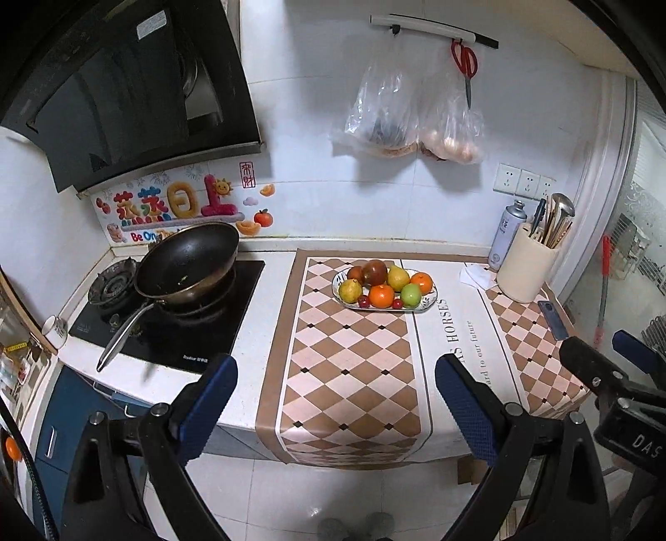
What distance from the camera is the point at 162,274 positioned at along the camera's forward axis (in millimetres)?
617

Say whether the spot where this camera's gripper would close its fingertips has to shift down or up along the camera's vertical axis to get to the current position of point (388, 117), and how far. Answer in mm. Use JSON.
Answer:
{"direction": "up", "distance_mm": 388}

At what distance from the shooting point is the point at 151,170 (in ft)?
1.819

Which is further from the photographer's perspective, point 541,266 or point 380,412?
point 541,266

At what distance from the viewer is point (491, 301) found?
0.648m

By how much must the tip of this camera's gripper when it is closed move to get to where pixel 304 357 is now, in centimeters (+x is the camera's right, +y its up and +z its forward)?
(-6.7, -12.8, 40.7)

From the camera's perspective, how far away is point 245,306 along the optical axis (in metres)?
0.645

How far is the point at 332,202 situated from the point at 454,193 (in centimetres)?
37.2

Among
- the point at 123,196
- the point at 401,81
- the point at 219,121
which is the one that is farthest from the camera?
the point at 123,196

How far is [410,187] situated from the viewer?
68.1cm

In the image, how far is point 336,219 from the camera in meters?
0.767

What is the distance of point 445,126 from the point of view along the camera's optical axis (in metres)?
0.470

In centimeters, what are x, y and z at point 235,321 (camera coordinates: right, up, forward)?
(-25.0, -9.7, 60.6)

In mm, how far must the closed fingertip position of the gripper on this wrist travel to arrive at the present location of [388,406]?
392

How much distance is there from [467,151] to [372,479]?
4.216 feet

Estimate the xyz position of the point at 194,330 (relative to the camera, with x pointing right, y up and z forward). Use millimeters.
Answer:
(-360, -122, 577)

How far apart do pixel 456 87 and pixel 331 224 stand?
1.787 ft

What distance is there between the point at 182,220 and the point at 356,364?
745 millimetres

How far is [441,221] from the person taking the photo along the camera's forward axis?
747mm

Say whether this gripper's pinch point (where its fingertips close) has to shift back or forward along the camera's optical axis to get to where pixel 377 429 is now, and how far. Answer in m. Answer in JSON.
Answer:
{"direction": "forward", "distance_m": 0.282}

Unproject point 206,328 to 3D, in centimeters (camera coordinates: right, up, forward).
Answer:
(-32.6, -11.7, 58.4)

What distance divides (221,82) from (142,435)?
59.3 cm

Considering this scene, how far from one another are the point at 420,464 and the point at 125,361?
1.251m

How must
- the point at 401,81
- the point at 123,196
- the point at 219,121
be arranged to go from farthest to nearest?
the point at 123,196 → the point at 219,121 → the point at 401,81

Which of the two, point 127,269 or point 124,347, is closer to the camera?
point 124,347

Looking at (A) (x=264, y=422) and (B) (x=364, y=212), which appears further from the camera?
(B) (x=364, y=212)

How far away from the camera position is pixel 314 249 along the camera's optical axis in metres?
0.830
